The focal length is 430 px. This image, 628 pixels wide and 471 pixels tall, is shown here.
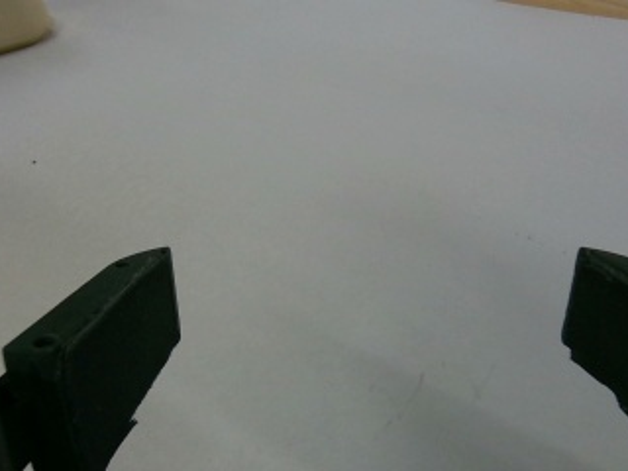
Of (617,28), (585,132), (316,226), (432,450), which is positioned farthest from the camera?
(617,28)

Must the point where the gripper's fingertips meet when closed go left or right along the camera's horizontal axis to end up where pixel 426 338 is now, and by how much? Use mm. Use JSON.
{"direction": "right", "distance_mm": 27}

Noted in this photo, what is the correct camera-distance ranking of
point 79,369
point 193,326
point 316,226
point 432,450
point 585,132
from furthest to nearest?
point 585,132, point 316,226, point 193,326, point 432,450, point 79,369

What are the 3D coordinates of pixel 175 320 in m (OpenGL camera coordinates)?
(-0.029, -0.018, -0.090)

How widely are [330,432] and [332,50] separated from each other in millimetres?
256

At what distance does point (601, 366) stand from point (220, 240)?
151 millimetres

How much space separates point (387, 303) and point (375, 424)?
0.149ft

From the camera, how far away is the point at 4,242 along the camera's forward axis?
20.5 cm

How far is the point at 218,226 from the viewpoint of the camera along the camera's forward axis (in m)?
0.198

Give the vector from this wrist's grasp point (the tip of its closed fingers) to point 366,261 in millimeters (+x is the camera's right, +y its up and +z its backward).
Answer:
(8, -5, -64)

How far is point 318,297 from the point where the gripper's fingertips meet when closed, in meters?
0.060

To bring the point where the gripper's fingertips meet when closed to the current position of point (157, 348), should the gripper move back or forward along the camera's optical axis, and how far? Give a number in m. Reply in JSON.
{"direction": "back", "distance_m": 0.029}

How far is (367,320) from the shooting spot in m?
0.159

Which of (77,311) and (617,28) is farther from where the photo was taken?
(617,28)

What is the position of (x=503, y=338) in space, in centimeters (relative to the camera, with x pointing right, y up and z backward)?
(6.7, -3.7, -14.8)

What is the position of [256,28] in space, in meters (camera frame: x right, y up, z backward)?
(-0.045, 0.162, -0.334)

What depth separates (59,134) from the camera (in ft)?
0.858

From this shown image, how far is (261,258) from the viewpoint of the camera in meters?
0.183

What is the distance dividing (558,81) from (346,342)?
212 millimetres

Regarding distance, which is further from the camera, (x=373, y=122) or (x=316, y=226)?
(x=373, y=122)

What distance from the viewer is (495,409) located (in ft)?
0.436

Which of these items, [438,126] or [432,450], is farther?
[438,126]

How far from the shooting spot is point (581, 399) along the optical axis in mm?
132

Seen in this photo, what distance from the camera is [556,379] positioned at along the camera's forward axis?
137mm

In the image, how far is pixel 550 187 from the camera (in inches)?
7.64

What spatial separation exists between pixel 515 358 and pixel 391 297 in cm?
4.8

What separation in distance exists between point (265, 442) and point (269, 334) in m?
0.038
